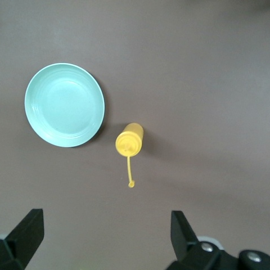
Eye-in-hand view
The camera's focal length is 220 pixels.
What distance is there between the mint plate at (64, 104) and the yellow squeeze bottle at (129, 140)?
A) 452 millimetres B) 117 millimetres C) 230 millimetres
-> C
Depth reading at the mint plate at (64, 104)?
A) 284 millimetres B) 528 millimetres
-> B
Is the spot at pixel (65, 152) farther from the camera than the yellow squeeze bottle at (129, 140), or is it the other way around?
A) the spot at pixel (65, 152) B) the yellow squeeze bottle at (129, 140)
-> A
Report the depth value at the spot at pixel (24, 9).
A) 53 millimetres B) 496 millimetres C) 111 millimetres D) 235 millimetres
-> B
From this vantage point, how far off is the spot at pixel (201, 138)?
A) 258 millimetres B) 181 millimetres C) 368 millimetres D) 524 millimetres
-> D
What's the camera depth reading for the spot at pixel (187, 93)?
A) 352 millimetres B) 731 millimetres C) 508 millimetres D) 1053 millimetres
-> C
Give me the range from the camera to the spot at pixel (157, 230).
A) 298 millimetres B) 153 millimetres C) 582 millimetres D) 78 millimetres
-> C
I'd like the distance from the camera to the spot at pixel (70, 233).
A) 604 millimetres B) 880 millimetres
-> A
